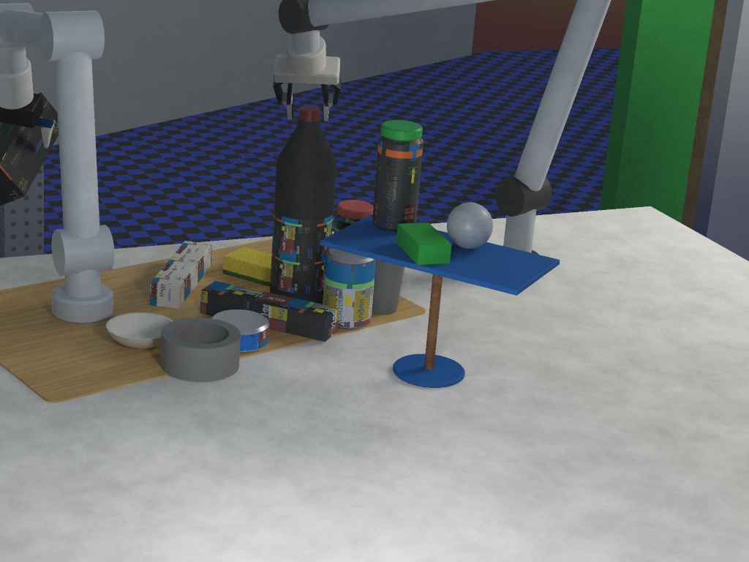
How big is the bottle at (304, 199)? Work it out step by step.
Physical size ~ 28.7 cm
Endpoints: (298, 298), (310, 106)
Size in pixels = sqrt((310 - 298)**2 + (298 - 106)**2) = 192 px
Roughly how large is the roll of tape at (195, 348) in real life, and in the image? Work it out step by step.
Physical size ~ 10.5 cm
Endpoints: (161, 348), (239, 350)
Size in pixels = sqrt((239 - 161)**2 + (350 - 348)**2) = 78 px
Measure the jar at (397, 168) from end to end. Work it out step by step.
Physical size ~ 15.3 cm
Endpoints: (392, 231), (402, 120)
Size in pixels = sqrt((402 - 392)**2 + (231 - 120)**2) = 111 px
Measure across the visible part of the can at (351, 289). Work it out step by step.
Physical size ~ 7.3 cm
Endpoints: (323, 287), (373, 291)
Size in pixels = sqrt((373 - 323)**2 + (291 - 287)**2) = 50 px
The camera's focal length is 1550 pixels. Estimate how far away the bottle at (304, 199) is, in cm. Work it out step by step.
Distance from the camera = focal length * physical size / size in pixels = 1550 * 28.7 / 192 = 231.7 cm
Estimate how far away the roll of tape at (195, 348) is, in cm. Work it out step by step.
Distance from the camera = focal length * physical size / size in pixels = 1550 * 10.5 / 78 = 208.7 cm
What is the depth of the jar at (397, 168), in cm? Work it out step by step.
Distance from the camera = focal length * physical size / size in pixels = 1550 * 15.3 / 111 = 213.6 cm
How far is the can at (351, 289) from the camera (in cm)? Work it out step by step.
Distance from the camera = focal length * physical size / size in pixels = 1550 * 7.3 / 50 = 226.3 cm
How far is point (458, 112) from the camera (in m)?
6.43
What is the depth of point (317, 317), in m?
2.23
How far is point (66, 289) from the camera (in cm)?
224.0
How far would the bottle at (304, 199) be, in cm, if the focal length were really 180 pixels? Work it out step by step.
Distance from the camera = focal length * physical size / size in pixels = 180 * 28.7 / 192 = 26.9 cm
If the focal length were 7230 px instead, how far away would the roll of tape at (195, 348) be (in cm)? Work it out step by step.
Distance from the camera = focal length * physical size / size in pixels = 7230 * 10.5 / 78 = 973.3 cm
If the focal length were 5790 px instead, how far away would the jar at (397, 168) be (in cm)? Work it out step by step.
Distance from the camera = focal length * physical size / size in pixels = 5790 * 15.3 / 111 = 798.1 cm
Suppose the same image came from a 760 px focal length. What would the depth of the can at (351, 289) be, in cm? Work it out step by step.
Distance from the camera = focal length * physical size / size in pixels = 760 * 7.3 / 50 = 111.0 cm
